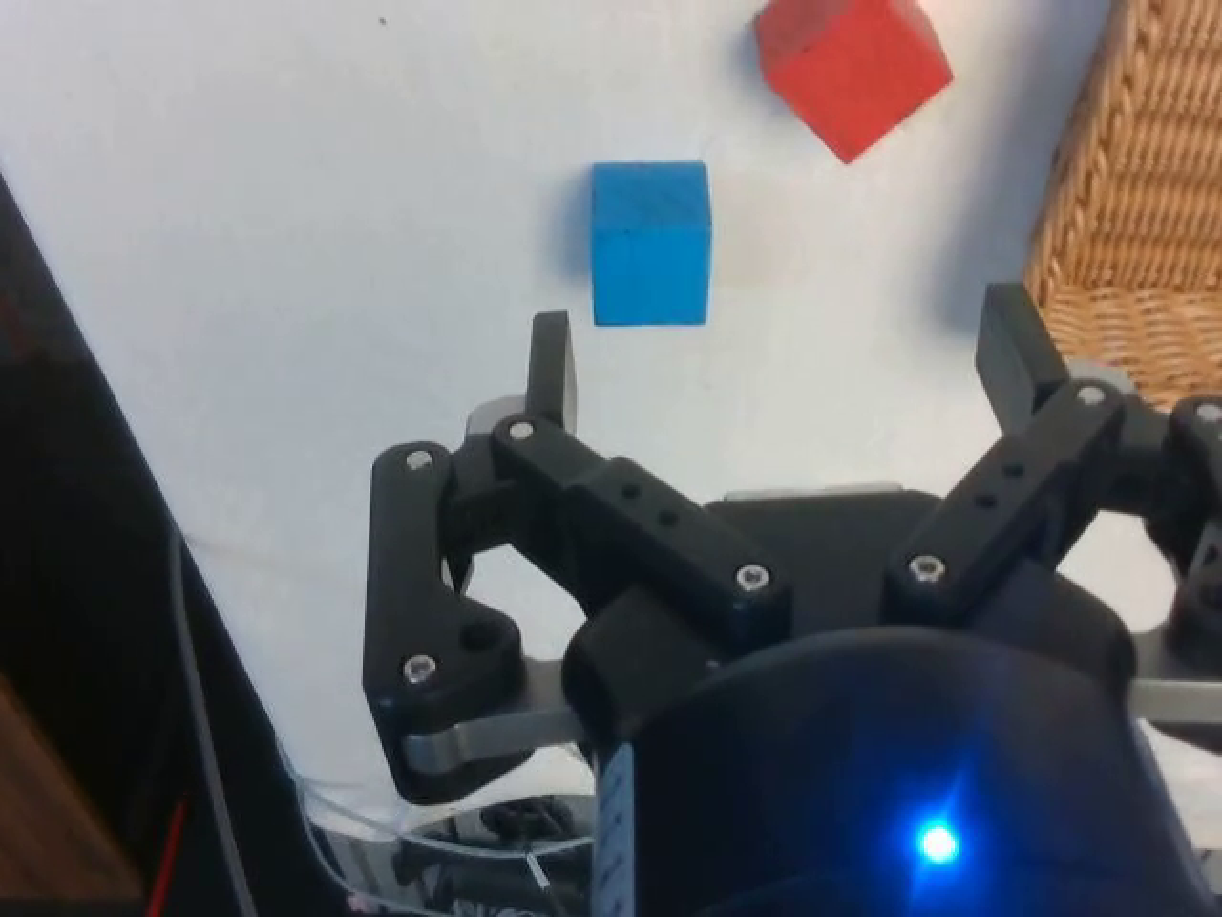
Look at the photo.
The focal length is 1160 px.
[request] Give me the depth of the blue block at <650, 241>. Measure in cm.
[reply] 46.6 cm.
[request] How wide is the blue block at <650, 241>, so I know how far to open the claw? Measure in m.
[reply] 0.049 m.
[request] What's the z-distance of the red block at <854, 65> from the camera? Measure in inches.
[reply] 16.3 in.
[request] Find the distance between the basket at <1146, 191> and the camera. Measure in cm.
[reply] 48.8 cm.
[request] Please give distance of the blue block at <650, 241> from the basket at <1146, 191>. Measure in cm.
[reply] 21.0 cm.
